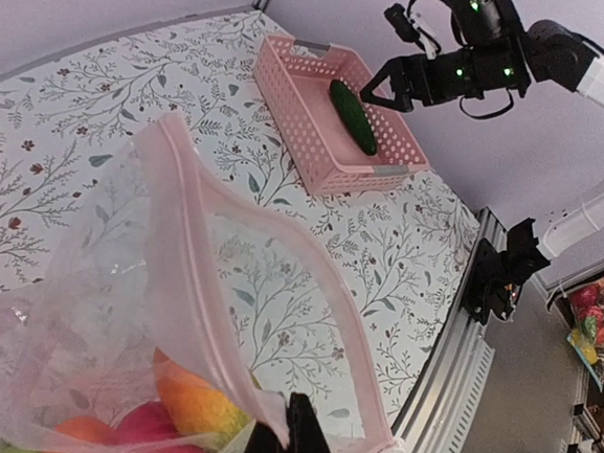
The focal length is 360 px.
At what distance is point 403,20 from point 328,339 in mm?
409

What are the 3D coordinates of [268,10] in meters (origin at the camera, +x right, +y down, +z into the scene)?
(-0.079, -0.543, 0.786)

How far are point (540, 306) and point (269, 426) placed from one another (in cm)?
86.1

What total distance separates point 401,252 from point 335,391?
0.819 ft

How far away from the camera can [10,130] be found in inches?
13.11

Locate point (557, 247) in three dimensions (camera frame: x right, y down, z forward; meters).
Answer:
(0.412, 0.033, 0.476)

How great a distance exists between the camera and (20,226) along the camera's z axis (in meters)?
0.30

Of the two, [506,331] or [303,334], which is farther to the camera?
[506,331]

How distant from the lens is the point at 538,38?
29.4cm

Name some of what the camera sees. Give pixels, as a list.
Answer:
- zip-top bag [112,295]
- zipper [204,284]

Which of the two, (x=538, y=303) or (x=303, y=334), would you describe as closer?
(x=303, y=334)

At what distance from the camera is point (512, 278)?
54.7 centimetres

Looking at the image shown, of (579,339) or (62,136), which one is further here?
(579,339)

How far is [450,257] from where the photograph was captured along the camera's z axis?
604mm

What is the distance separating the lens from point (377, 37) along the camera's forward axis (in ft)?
2.26

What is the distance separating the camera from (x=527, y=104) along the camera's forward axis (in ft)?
1.96

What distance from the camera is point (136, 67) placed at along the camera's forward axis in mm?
475

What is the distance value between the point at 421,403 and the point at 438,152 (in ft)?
1.81
